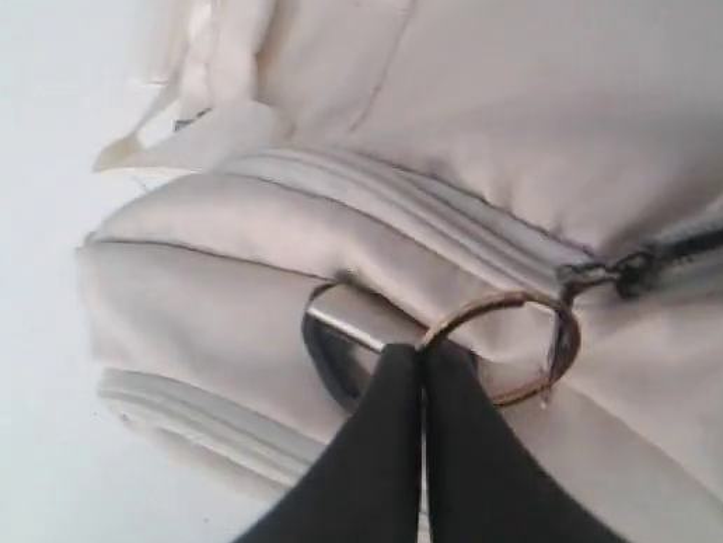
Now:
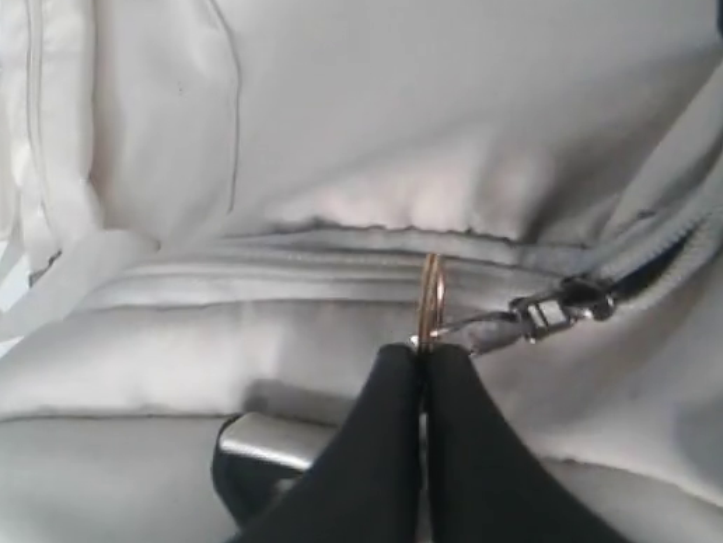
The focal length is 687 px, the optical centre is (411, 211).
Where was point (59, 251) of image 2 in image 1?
[209, 108]
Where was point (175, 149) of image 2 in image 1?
[335, 53]
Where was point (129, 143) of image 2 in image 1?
[297, 35]
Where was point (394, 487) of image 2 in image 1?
on the gripper
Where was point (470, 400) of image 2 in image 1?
on the gripper
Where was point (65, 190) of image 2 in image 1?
[231, 56]
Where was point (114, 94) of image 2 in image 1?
out of view
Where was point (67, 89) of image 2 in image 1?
out of view
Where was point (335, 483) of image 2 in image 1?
on the gripper
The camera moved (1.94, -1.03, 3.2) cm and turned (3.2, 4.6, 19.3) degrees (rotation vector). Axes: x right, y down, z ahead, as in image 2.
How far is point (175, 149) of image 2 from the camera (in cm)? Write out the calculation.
Same point in image 1: (335, 53)
Lens distortion: small
With the camera's turn undone = (335, 53) rotated by (-3.2, -4.6, -19.3) degrees = (239, 133)
Parallax in x = 239 - 175 = 64 px
Pixels from centre = 239 - 411 = -172 px
Depth = (focal length × move right - pixels from centre × move ahead) / parallax = (687 × 1.94 - (-172) × 3.2) / 64 = (1332.78 - (-550.4)) / 64 = 1883.18 / 64 = 29.4 cm
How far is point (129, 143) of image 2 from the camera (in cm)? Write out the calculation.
Same point in image 1: (297, 35)
Lens distortion: small
With the camera's turn undone = (297, 35) rotated by (-3.2, -4.6, -19.3) degrees = (196, 129)
Parallax in x = 196 - 129 = 67 px
Pixels from centre = 196 - 411 = -215 px
Depth = (focal length × move right - pixels from centre × move ahead) / parallax = (687 × 1.94 - (-215) × 3.2) / 67 = (1332.78 - (-688)) / 67 = 2020.78 / 67 = 30.2 cm
